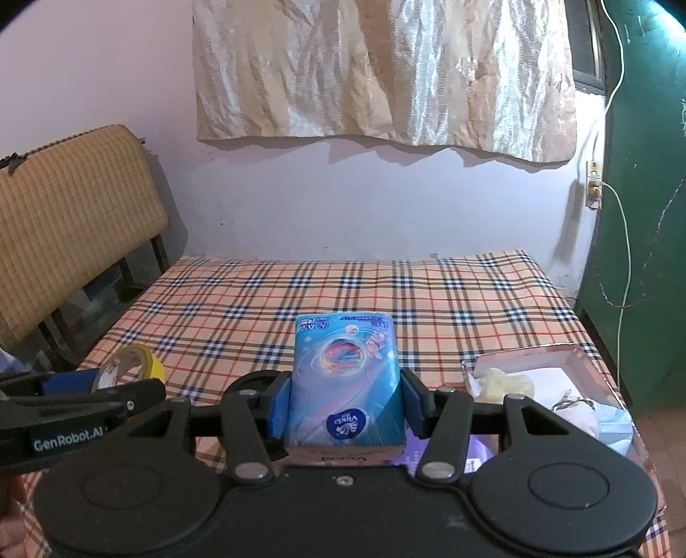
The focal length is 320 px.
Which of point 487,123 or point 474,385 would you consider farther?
point 487,123

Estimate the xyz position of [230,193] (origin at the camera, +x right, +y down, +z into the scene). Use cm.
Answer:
(-43.0, -39.9, 109.6)

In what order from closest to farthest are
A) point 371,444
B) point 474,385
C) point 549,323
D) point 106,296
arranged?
point 371,444 → point 474,385 → point 549,323 → point 106,296

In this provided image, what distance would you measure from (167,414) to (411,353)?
1.313 feet

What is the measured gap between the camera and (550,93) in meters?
0.69

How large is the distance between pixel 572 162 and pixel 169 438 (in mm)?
1225

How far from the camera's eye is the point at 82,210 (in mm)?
685

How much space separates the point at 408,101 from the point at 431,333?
718mm

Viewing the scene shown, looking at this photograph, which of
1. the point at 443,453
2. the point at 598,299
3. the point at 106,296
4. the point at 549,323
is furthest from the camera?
the point at 106,296

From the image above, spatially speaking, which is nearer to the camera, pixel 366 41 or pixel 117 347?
pixel 117 347

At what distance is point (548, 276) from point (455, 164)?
0.57 metres

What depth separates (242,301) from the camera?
1.905ft

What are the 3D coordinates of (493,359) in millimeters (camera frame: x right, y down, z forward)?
(193, 77, 382)

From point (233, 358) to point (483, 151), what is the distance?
3.060 ft

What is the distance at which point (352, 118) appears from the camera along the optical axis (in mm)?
869

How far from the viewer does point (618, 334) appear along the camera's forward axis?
2.443 ft

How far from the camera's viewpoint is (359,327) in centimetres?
14.3

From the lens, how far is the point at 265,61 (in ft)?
2.54

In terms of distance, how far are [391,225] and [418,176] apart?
198 mm

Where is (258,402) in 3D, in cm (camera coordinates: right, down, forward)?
(-2.9, 3.4, 9.9)

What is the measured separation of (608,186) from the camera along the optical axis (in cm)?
71.9

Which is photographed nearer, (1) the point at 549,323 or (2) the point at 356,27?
(1) the point at 549,323

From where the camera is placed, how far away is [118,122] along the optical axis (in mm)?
951
